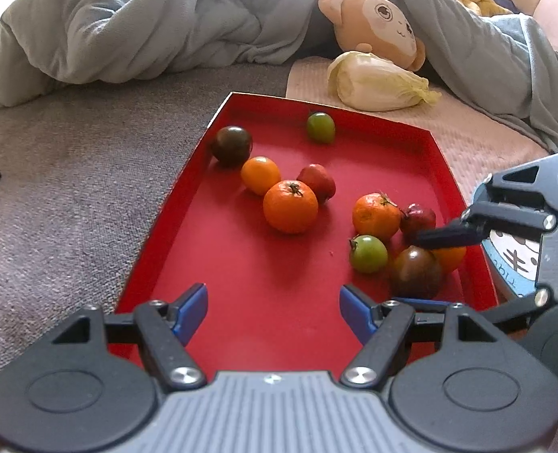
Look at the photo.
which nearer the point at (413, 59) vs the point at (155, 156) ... The point at (155, 156)
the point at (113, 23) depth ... 28.5 cm
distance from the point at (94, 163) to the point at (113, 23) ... 20.7 cm
